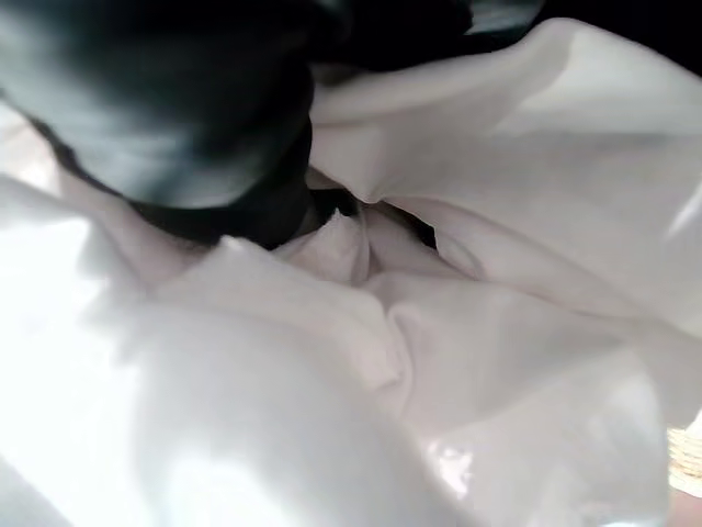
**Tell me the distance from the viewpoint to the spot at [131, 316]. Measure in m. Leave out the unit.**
0.074

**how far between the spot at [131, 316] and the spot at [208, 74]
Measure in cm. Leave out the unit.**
5.0

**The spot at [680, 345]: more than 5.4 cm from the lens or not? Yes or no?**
yes

